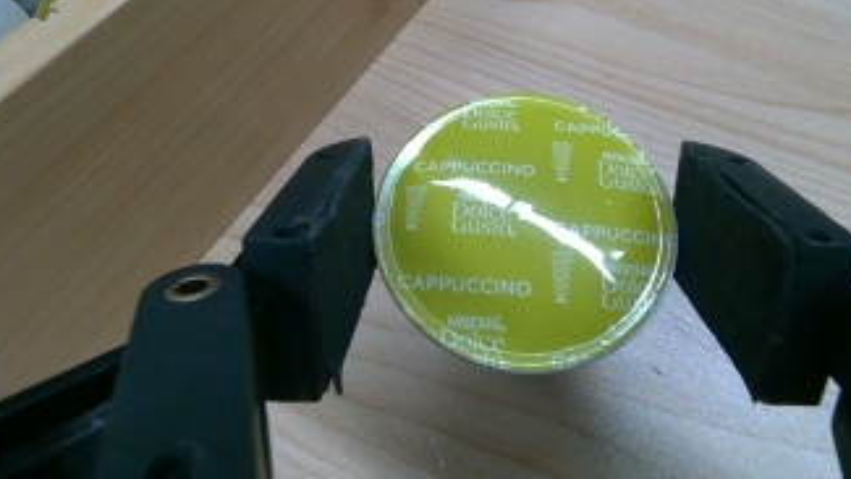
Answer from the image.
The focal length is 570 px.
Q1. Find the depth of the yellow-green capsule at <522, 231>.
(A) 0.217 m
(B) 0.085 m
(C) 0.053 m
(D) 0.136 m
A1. (B)

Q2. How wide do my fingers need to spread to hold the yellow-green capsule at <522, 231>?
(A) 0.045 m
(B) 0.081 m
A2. (A)

